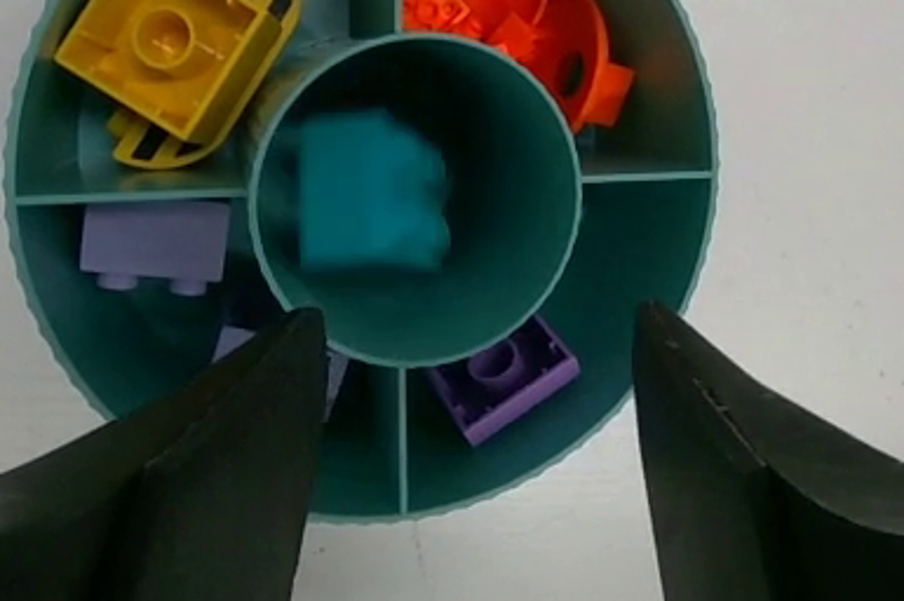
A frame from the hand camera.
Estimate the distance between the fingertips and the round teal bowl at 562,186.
4.3 cm.
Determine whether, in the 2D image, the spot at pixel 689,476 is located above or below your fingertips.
Below.
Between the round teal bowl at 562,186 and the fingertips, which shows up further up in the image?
The round teal bowl at 562,186.
